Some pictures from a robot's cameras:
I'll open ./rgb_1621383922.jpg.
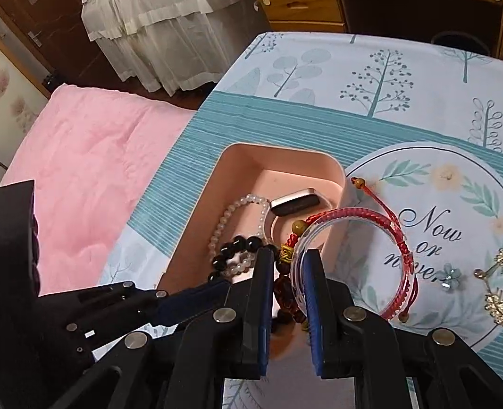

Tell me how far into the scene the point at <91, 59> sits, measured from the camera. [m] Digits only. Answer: 2.533
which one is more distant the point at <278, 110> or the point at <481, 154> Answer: point at <278, 110>
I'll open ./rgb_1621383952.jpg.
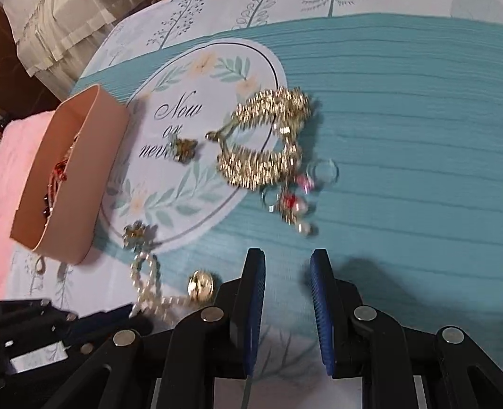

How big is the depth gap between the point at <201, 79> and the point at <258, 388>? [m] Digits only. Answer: 0.105
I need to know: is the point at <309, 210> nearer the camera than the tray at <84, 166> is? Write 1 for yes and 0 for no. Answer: 1
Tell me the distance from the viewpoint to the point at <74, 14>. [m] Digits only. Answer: 0.919
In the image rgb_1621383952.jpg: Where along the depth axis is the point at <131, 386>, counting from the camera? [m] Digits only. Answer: 0.057
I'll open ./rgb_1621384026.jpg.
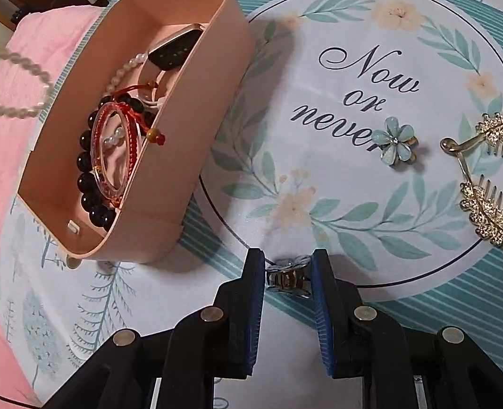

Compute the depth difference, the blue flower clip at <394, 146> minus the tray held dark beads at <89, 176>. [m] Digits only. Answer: -0.062
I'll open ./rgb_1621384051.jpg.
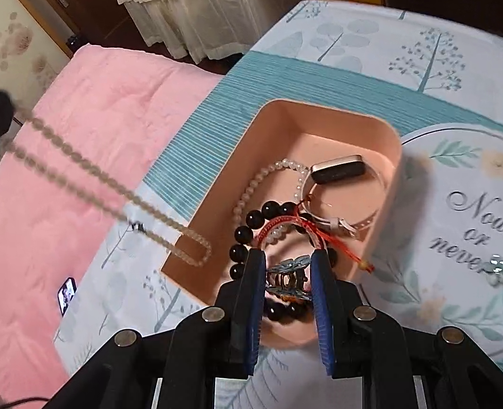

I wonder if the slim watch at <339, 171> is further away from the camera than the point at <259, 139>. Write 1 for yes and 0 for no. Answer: 0
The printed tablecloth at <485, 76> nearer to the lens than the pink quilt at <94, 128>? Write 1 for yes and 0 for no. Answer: 1
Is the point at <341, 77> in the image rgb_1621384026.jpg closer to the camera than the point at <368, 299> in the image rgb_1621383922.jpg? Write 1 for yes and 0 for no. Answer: 1
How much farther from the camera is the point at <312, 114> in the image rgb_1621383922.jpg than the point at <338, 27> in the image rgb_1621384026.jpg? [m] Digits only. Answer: 0.168
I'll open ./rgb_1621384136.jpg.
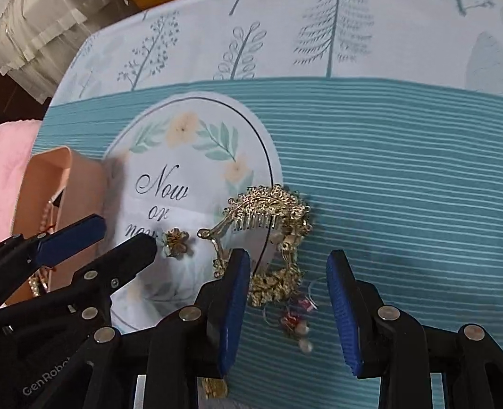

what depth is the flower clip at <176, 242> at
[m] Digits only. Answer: 0.198
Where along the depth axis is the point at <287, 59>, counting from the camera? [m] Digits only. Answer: 0.208
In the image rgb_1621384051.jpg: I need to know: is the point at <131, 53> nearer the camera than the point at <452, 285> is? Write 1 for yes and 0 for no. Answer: 0
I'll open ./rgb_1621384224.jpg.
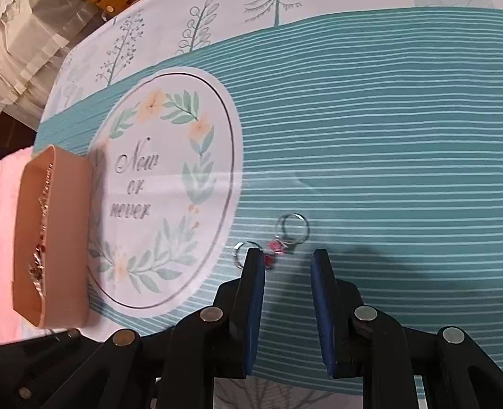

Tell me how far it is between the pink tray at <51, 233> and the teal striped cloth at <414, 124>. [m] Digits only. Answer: 0.279
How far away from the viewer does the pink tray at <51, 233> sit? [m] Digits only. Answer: 0.208
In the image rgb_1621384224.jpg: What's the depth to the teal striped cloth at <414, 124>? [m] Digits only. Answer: 0.127
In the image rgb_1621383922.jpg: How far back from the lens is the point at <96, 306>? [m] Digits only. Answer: 0.150
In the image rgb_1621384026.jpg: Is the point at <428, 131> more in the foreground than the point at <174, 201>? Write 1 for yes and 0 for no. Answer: 1
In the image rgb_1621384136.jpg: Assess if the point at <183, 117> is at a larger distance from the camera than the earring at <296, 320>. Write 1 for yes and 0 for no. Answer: 1
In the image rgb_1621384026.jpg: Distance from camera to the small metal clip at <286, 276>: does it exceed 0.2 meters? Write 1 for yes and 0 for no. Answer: 0
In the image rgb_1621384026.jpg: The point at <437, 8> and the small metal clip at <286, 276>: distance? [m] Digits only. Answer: 0.187
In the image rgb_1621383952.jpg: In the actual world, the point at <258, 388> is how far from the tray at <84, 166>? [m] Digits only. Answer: 0.221
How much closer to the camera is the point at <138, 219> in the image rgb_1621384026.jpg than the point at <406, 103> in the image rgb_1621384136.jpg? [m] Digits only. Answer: 0.034
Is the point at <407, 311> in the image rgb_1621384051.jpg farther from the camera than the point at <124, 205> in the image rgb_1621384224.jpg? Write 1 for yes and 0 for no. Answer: 0
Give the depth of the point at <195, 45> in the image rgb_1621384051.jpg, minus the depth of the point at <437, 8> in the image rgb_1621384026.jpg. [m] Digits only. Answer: 1.288
